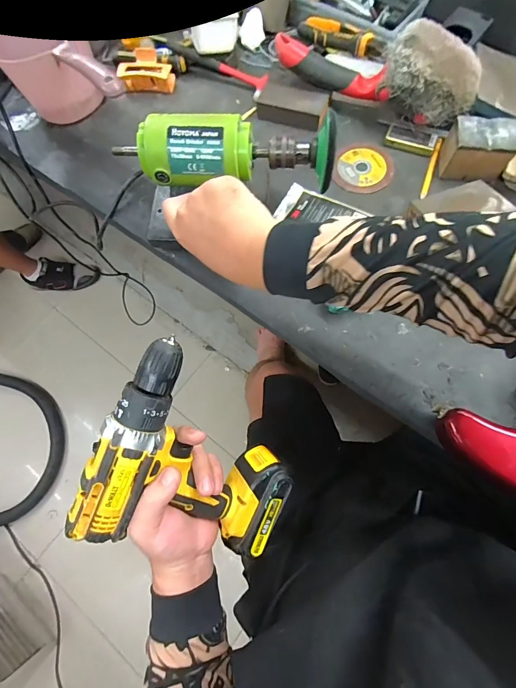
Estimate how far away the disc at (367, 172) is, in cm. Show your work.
Edges: (333, 170), (394, 170)
Physical size across the line of sight: about 8.7 cm
Size in pixels = 394 - 333 = 61 px
Focal length: about 330 px
Distance from the camera = focal length * physical size / size in pixels = 330 * 8.7 / 61 = 47.1 cm
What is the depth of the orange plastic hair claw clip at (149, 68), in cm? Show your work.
Edges: (116, 74), (174, 74)
Physical size across the line of sight: about 9.6 cm
Size in pixels = 174 - 116 = 58 px
Distance from the camera = focal length * physical size / size in pixels = 330 * 9.6 / 58 = 54.6 cm
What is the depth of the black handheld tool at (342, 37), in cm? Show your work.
Edges: (298, 25), (383, 53)
Physical size across the line of sight: about 14.0 cm
Size in pixels = sqrt((383 - 298)^2 + (53 - 25)^2) = 89 px
Distance from the camera = focal length * physical size / size in pixels = 330 * 14.0 / 89 = 51.9 cm
